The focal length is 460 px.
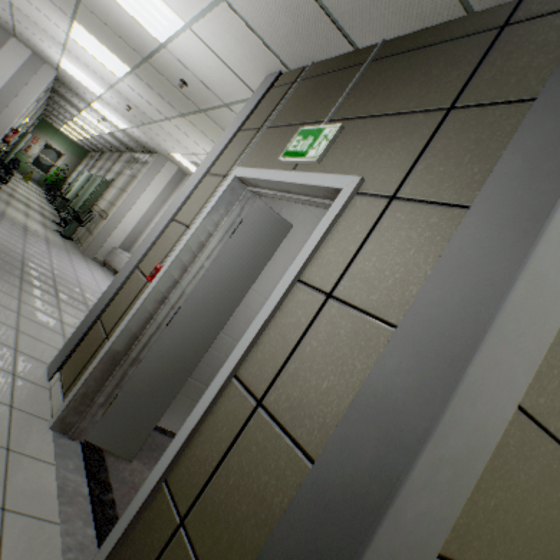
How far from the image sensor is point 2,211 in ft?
33.3

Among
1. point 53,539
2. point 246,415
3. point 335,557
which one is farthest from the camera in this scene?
point 53,539

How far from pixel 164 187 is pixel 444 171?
458 inches

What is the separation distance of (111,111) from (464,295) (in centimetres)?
1159

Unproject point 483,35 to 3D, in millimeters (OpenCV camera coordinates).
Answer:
(983, -1183, 2065)

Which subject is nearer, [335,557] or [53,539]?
[335,557]

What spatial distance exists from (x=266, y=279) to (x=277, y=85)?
1841 mm

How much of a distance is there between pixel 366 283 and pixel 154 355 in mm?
2121

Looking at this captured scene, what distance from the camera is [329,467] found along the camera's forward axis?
1410mm

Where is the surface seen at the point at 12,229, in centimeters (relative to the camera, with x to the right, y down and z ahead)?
(-509, -102, 901)

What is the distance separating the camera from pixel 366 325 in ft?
5.38

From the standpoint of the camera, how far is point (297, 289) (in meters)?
2.07

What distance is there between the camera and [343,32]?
3043 mm

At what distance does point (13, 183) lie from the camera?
18455 millimetres

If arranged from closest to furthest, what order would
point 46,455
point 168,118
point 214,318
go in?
point 46,455
point 214,318
point 168,118

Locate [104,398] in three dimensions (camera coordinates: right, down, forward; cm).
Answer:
(-118, 79, 328)

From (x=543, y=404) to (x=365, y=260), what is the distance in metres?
0.78

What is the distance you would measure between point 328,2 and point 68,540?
3359 millimetres

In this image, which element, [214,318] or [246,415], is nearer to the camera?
[246,415]

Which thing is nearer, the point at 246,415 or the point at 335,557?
the point at 335,557

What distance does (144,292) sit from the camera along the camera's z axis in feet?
11.4

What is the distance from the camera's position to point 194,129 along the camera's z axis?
25.8 feet

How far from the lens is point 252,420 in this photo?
6.00 feet
